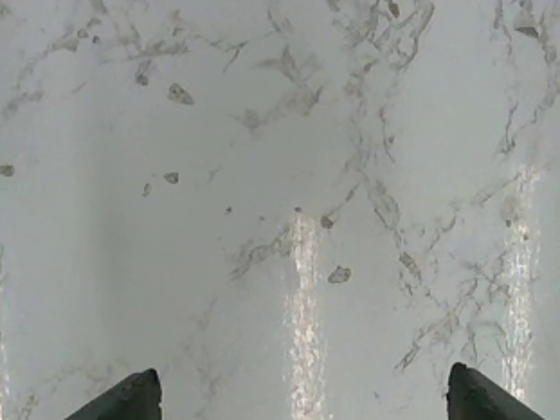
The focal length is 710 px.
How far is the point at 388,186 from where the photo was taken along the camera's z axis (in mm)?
325

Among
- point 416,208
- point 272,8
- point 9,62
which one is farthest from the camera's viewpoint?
point 416,208

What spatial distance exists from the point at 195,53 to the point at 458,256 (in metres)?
0.152

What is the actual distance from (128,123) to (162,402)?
0.119m

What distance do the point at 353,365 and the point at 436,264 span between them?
62 millimetres

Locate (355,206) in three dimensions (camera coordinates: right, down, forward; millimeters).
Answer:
(34, -1, 321)

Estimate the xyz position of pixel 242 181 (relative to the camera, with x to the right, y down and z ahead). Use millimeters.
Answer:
(-16, -12, 308)

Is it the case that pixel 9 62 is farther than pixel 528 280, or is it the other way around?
pixel 528 280

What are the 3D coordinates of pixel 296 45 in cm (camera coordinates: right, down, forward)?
(0.7, -6.9, 31.1)

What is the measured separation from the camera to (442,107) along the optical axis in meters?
0.330

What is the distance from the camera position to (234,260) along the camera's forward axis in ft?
1.011

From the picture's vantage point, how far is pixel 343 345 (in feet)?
1.058

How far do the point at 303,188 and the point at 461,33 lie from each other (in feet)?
0.339

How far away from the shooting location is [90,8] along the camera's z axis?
290 mm

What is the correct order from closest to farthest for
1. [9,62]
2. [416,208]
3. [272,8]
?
[9,62], [272,8], [416,208]

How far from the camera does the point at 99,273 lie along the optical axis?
0.294 meters

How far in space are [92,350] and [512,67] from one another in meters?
0.231

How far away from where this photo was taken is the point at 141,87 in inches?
11.64

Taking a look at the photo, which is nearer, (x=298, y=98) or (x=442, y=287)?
(x=298, y=98)

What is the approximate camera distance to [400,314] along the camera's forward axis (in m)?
0.329

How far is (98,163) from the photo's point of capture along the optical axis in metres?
0.292

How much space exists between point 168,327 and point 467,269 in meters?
0.144

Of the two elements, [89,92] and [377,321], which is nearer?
[89,92]
